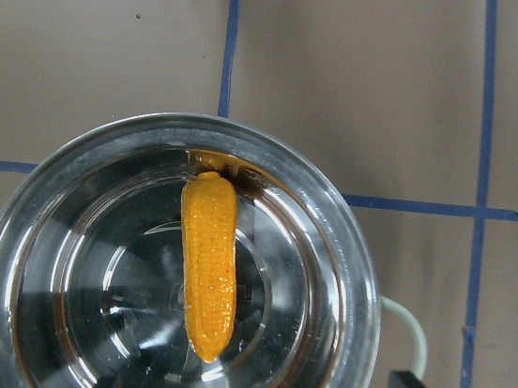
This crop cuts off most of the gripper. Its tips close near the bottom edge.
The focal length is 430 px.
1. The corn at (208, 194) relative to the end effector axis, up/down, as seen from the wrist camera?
Up by 6.7 cm
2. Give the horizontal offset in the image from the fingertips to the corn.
Left by 2.0 cm
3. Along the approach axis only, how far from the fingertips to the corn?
14.1 cm
